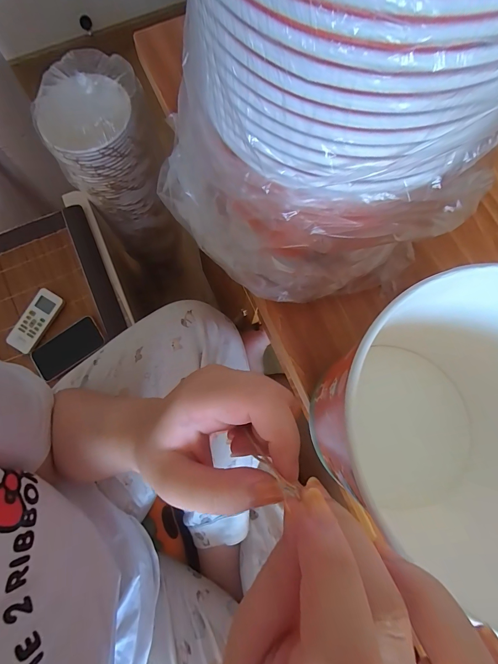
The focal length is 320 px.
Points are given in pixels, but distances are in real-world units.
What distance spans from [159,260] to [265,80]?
2.945 feet

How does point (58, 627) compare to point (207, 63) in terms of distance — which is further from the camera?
point (58, 627)

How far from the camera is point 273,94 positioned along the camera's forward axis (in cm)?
13.4

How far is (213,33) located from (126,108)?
20.11 inches

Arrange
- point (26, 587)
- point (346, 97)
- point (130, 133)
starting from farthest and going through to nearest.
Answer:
1. point (130, 133)
2. point (26, 587)
3. point (346, 97)

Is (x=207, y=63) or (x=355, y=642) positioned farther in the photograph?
(x=207, y=63)

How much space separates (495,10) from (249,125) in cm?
9.0

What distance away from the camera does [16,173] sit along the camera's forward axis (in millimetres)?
763

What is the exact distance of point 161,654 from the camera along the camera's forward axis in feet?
1.209

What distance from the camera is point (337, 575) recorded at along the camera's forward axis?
96 millimetres

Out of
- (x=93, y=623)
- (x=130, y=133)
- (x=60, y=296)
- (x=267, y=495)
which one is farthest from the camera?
(x=60, y=296)

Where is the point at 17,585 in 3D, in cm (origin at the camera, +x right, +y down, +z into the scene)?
(-17.9, 19.4, 22.4)

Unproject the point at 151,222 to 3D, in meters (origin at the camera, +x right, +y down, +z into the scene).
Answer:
(-0.253, -0.275, 0.771)

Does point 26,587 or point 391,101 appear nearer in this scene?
point 391,101

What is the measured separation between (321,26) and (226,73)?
0.052m

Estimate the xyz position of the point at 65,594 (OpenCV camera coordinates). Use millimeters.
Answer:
(-155, 219, 249)

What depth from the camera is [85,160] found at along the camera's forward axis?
1.759ft

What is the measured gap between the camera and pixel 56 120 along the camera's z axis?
50.2 centimetres

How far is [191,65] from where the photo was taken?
16.6cm

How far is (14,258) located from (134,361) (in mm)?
476

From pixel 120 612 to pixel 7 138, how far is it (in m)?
0.962

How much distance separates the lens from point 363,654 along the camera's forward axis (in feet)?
0.278

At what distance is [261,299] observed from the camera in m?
0.296
